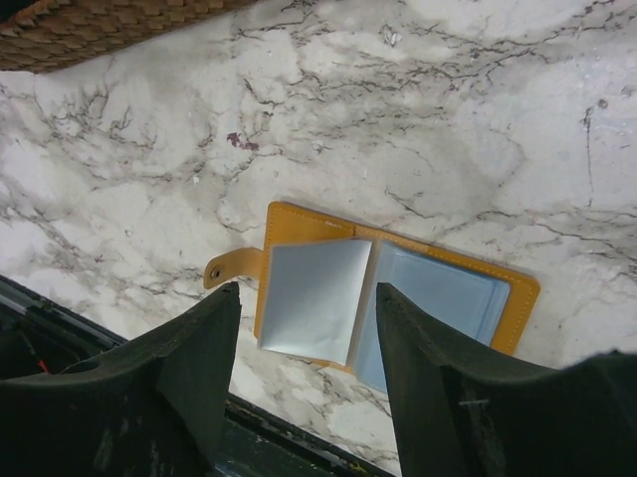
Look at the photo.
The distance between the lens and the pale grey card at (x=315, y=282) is 23 cm.
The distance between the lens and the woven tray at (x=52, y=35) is 23 cm.
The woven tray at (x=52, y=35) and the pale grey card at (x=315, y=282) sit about 21 cm from each other.
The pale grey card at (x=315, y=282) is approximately 6 cm in width.
